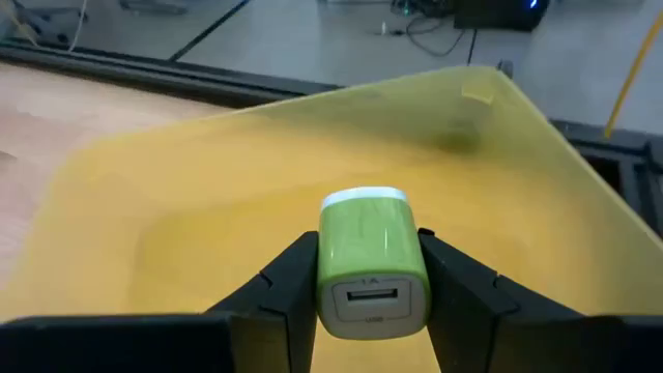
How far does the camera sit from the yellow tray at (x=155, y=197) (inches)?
8.8 in or so.
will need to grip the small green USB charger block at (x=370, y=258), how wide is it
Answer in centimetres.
The small green USB charger block at (x=370, y=258): about 2.6 cm.
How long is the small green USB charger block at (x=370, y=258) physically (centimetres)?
It's 4.2 cm long.
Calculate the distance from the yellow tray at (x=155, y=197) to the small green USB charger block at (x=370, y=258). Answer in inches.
Roughly 7.6 in in a straight line.
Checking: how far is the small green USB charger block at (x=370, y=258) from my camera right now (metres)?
Roughly 0.081 m.
